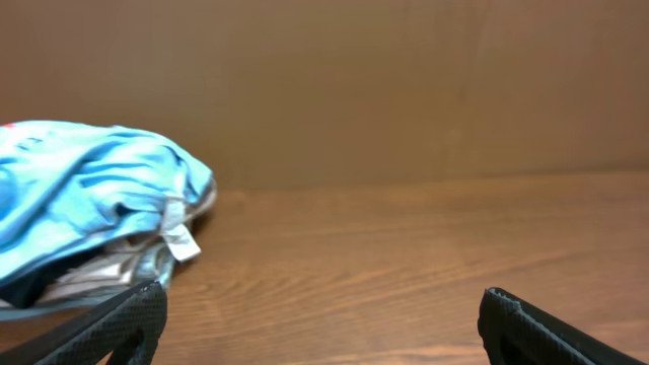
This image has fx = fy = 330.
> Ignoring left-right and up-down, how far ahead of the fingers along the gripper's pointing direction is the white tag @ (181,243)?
Close to 28.6 cm.
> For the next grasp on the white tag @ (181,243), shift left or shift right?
From what I can see, left.
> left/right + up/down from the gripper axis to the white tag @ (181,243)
Shift 19.2 cm to the left and 19.2 cm down.
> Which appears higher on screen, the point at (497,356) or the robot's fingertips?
In the photo, the robot's fingertips appear higher than the point at (497,356).
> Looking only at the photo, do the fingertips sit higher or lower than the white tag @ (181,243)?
The fingertips are lower in the photo.
